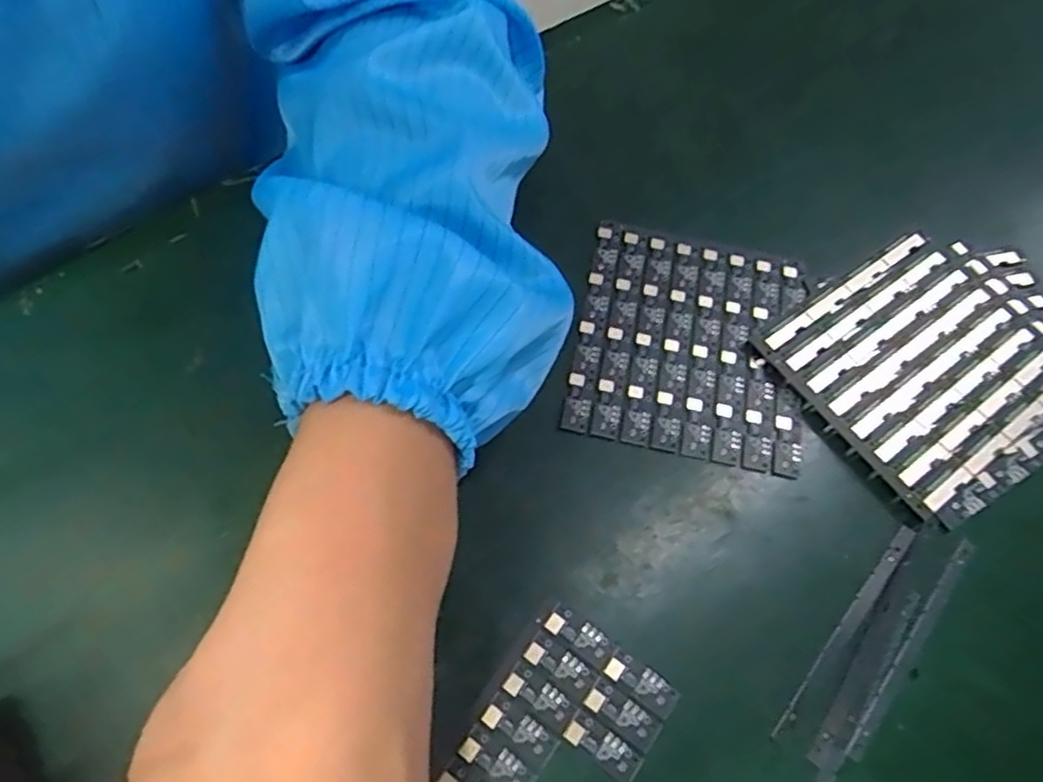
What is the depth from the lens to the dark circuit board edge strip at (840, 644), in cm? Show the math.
Edge pixels: (910, 527), (780, 735)
Actual size across the line of sight ≈ 8.8 cm
Size in pixels = √((910 − 780)² + (735 − 527)²) = 245 px
Focal length ≈ 690 px
Distance from the camera = focal length × actual size / size in pixels = 690 × 8.8 / 245 = 24.8 cm
